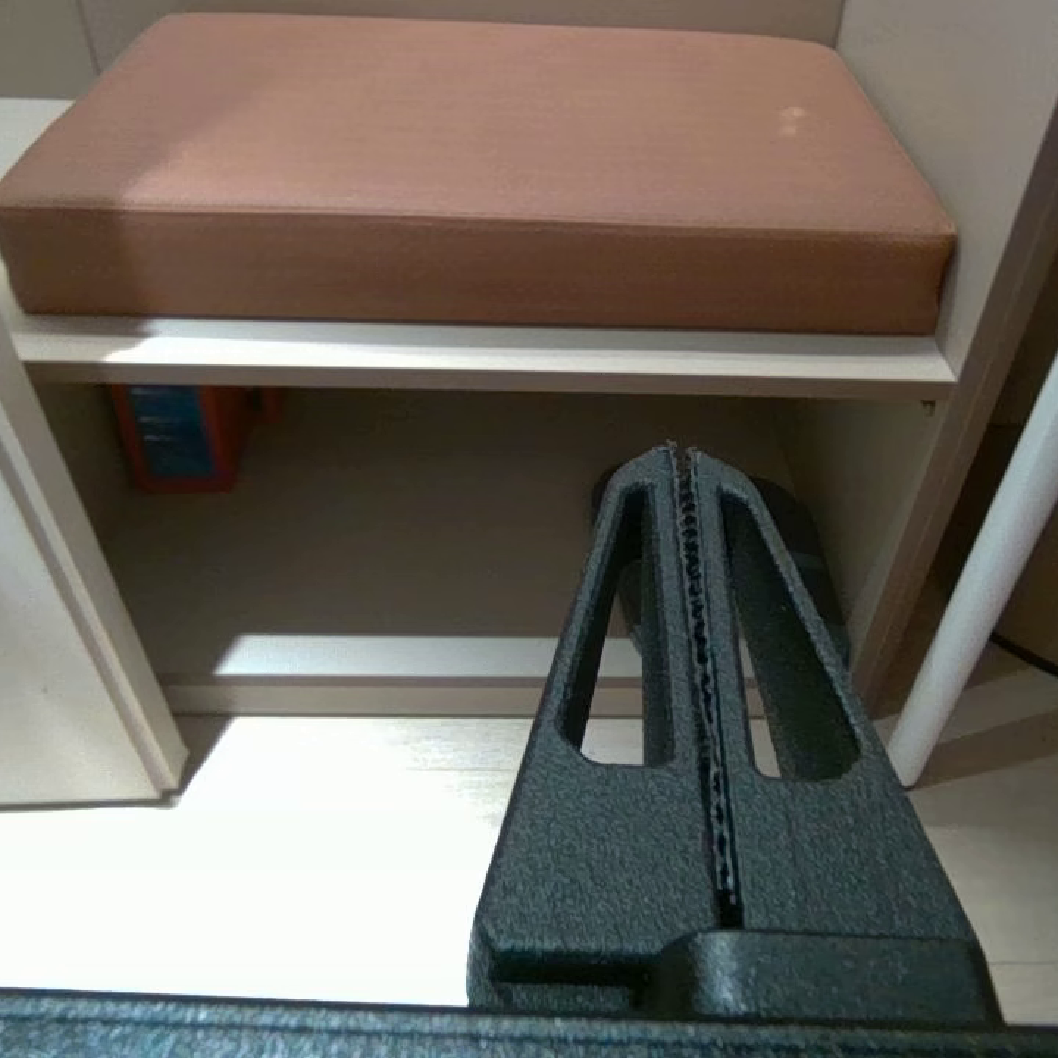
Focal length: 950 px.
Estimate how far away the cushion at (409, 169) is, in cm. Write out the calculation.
Physical span ≈ 66.5 cm
Opposite edges: (19, 160), (924, 182)
Apparent span = √((924 − 19)² + (182 − 160)²) = 905 px
Depth = focal length × physical span / apparent span = 950 × 66.5 / 905 = 69.8 cm
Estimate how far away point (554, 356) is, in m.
0.683
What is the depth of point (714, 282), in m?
0.688
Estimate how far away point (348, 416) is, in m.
1.171
